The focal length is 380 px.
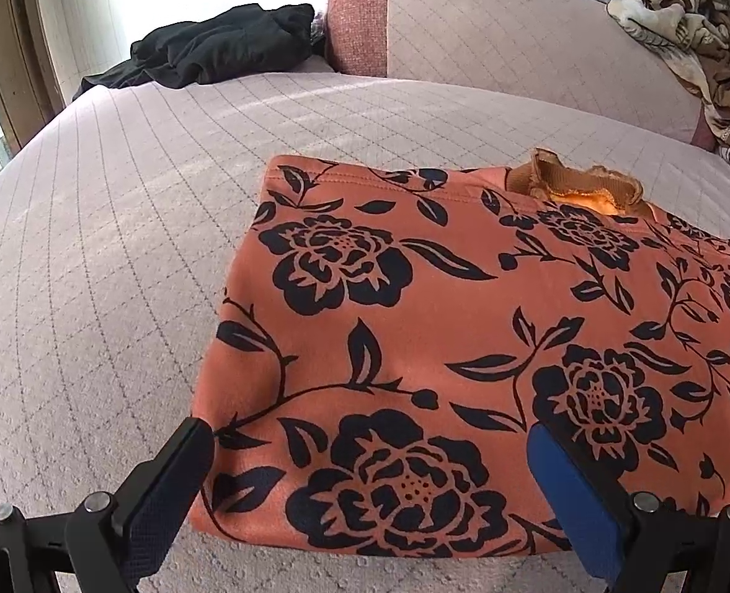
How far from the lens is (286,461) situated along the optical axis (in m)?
0.127

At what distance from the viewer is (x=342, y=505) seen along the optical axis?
0.118 meters

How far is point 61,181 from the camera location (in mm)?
318

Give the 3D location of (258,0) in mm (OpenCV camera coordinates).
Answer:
(-248, -696, 668)

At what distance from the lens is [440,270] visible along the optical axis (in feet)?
0.609

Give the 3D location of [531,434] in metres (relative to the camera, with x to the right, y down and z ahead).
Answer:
(0.050, 0.041, 0.101)

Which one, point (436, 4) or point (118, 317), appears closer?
point (118, 317)

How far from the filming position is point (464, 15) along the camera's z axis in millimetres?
463

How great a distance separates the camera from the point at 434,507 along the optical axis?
117mm

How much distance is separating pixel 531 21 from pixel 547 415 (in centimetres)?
61.9

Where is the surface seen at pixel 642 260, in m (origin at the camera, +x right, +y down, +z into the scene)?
(0.187, -0.027, 0.207)

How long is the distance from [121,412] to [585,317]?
24.4 centimetres

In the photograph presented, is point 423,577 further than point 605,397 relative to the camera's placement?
No

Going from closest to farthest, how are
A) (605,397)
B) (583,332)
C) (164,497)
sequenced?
1. (164,497)
2. (605,397)
3. (583,332)

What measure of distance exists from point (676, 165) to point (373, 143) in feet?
1.491

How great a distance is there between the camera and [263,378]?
14.4 cm

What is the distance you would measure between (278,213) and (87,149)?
36.8 cm

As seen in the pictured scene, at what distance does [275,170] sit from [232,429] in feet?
0.560

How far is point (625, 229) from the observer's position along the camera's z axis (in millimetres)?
243

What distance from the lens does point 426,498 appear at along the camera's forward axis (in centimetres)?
11.9

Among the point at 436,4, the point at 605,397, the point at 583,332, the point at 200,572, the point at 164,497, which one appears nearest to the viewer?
the point at 164,497

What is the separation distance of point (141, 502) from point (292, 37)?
1.876ft

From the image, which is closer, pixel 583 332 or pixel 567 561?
pixel 567 561
